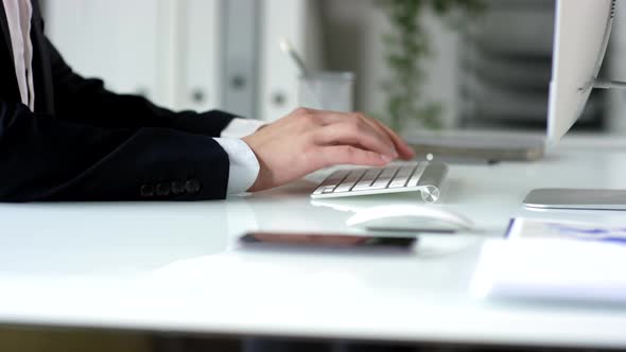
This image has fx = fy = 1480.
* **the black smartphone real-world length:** 0.14 meters
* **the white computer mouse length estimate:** 0.10 meters
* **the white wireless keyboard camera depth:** 1.49 meters
